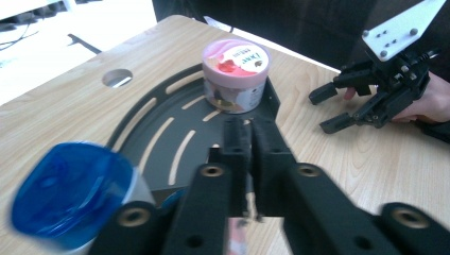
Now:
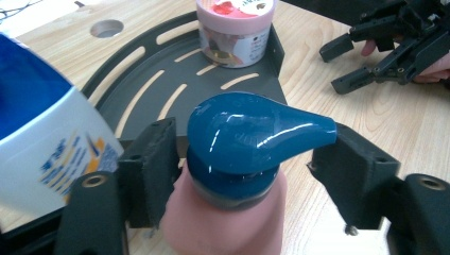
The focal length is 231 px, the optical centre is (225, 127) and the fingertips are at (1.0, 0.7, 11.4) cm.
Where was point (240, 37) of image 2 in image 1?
[241, 90]
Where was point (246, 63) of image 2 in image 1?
[246, 109]
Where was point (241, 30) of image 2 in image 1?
[242, 85]
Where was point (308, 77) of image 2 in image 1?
[300, 119]
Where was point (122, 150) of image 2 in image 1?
[154, 200]
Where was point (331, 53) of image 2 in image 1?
[319, 98]
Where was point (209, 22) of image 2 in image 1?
[215, 79]
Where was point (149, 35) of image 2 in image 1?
[159, 88]
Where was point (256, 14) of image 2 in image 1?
[255, 71]
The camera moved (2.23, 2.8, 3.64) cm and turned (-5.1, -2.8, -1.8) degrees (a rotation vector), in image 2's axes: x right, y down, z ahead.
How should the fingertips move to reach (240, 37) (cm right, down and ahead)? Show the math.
Match in image 1: (241, 90)
Lens distortion: small
Corrected for the turn = (241, 90) rotated by (5.1, 2.8, 1.8) degrees = (254, 69)
Disparity in y = 69 − 37 = 32 px
Pixels from centre = 69 − 127 = -58 px
Depth = (focal length × move down − pixels from centre × move ahead) ÷ disparity = (231 × 2.8 − (-58) × 3.64) ÷ 32 = (646.8 − (-211.12)) ÷ 32 = 857.92 ÷ 32 = 26.8 cm
Right of the camera = (x − centre x) × depth ÷ focal length = (240 − 225) × 26.8 ÷ 231 = 1.7 cm
Down from the camera = (y − centre y) × depth ÷ focal length = (37 − 127) × 26.8 ÷ 231 = -10.4 cm
Offset = (right, down, depth) − fingertips = (1.7, -10.4, 26.8) − (1.0, 0.7, 11.4) = (0.7, -11.1, 15.4) cm
Would closing now pinch that exact spot? no
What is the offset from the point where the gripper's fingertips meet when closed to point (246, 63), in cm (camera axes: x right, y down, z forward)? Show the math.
Match in image 1: (246, 109)
Lens distortion: small
Corrected for the turn = (246, 109) rotated by (5.1, 2.8, 1.8) degrees = (259, 89)
Disparity in y = 89 − 63 = 26 px
Pixels from centre = 89 − 127 = -38 px
Depth = (focal length × move down − pixels from centre × move ahead) ÷ disparity = (231 × 2.8 − (-38) × 3.64) ÷ 26 = (646.8 − (-138.32)) ÷ 26 = 785.12 ÷ 26 = 30.2 cm
Right of the camera = (x − centre x) × depth ÷ focal length = (246 − 225) × 30.2 ÷ 231 = 2.7 cm
Down from the camera = (y − centre y) × depth ÷ focal length = (63 − 127) × 30.2 ÷ 231 = -8.4 cm
Offset = (right, down, depth) − fingertips = (2.7, -8.4, 30.2) − (1.0, 0.7, 11.4) = (1.7, -9.1, 18.8) cm
Would closing now pinch that exact spot? no
